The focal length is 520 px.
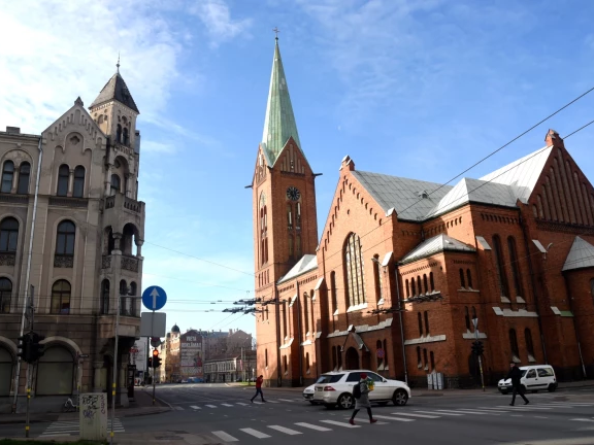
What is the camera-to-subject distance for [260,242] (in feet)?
210

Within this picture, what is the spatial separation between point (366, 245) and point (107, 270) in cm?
2126

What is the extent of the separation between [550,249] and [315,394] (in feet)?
82.4

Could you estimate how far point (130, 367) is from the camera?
145 feet

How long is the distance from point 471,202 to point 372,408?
19.5 metres

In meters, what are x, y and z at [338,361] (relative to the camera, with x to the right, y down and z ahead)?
(3.72, 12.30, 45.83)

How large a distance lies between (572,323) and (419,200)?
49.6 ft

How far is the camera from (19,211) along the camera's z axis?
30.4 metres

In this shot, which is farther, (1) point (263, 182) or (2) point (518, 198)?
(1) point (263, 182)

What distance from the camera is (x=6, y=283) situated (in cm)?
2930

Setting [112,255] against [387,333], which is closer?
[112,255]

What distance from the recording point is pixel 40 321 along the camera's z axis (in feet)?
94.2

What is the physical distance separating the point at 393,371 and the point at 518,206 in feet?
50.5

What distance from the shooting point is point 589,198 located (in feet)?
143

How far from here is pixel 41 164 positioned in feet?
102

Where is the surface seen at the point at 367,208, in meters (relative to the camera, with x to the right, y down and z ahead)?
(5.98, -1.18, 43.64)

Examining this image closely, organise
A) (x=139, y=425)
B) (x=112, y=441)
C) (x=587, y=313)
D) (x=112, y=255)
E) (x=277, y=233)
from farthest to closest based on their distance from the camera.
(x=277, y=233) > (x=587, y=313) > (x=112, y=255) > (x=139, y=425) > (x=112, y=441)

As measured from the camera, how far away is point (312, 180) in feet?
214

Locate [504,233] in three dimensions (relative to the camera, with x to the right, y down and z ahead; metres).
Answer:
(15.16, 0.79, 37.51)

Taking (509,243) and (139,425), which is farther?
(509,243)

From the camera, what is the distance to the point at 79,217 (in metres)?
31.0

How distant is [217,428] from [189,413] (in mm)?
8155

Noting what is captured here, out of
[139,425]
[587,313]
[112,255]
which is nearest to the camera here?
[139,425]
